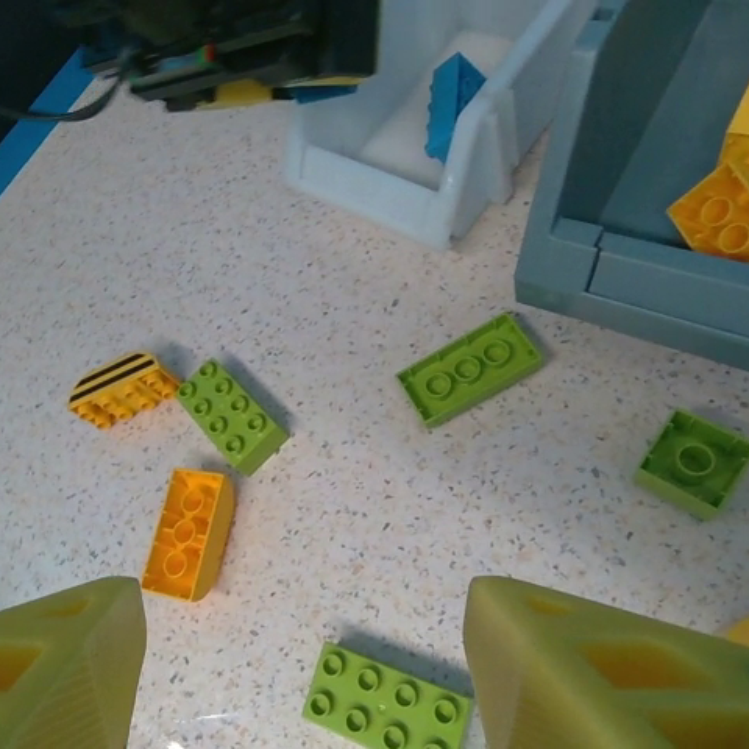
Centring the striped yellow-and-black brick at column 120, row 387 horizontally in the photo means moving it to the right.
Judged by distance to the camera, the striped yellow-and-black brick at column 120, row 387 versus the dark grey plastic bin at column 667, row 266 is farther.
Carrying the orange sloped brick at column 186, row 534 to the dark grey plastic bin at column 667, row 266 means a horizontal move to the right in the frame.
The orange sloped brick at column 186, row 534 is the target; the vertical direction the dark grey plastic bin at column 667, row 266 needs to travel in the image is down.
